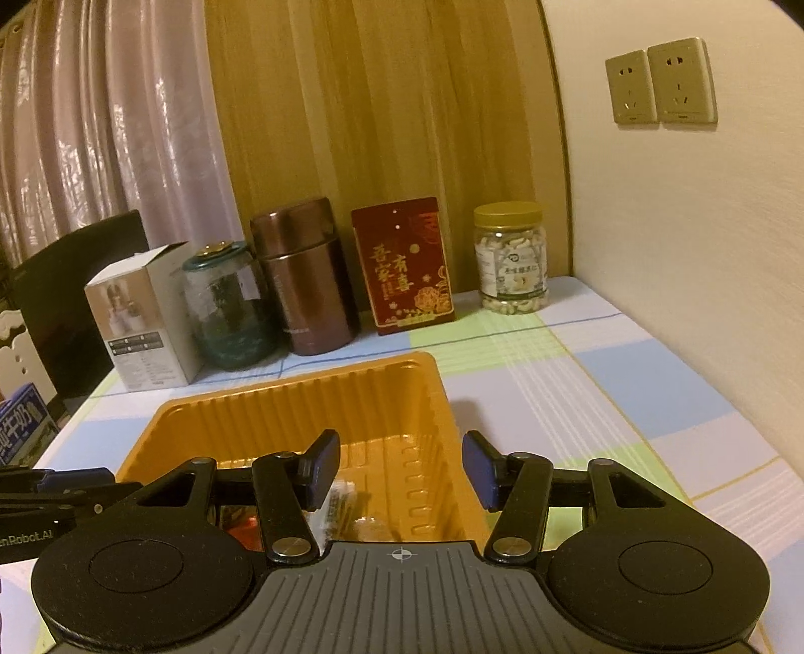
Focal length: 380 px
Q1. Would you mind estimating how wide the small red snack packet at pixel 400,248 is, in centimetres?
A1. 10.3 cm

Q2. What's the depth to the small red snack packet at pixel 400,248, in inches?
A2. 17.6 in

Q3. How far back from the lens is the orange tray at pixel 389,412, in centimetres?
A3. 31.7 cm

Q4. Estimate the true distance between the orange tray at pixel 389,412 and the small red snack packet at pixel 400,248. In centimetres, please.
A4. 21.7 cm

